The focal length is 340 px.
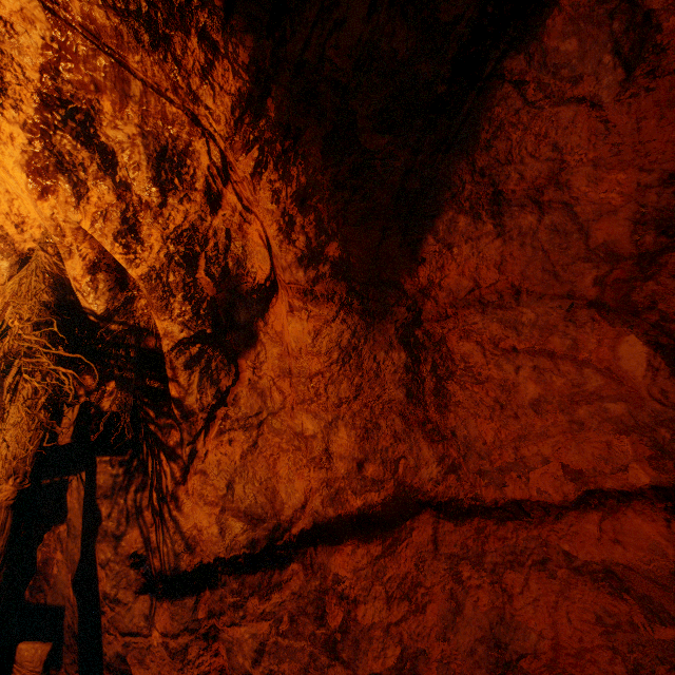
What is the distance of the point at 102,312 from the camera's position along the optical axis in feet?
6.52

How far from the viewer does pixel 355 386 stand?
1.65 metres

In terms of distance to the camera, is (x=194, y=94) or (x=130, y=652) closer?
(x=194, y=94)

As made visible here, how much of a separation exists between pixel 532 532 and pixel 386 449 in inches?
26.4

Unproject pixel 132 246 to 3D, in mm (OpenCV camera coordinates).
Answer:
(-1061, -472, 1746)

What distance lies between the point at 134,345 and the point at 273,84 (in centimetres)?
152

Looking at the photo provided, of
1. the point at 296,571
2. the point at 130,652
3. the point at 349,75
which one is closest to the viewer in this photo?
the point at 349,75

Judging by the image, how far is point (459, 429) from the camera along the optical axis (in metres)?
1.58

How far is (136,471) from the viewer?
232 centimetres

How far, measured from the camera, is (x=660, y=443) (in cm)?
122

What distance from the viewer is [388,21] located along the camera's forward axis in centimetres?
141

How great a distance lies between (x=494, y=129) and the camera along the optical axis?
163 centimetres

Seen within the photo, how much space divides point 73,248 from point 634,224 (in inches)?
106

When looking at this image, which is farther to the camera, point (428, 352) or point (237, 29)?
point (428, 352)

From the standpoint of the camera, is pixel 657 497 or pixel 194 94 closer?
pixel 657 497

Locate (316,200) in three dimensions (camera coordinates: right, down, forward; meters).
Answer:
(-0.09, -0.63, 1.55)

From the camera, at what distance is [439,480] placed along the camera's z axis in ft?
5.12

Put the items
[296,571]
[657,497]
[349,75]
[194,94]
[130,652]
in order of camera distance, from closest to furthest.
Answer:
[657,497], [194,94], [349,75], [296,571], [130,652]

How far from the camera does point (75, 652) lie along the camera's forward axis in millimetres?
2453

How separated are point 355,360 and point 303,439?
0.51 m

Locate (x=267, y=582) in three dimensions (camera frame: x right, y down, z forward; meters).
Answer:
(-0.36, 1.26, 1.73)

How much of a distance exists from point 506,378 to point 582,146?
111 cm

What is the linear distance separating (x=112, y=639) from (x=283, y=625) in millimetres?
1328
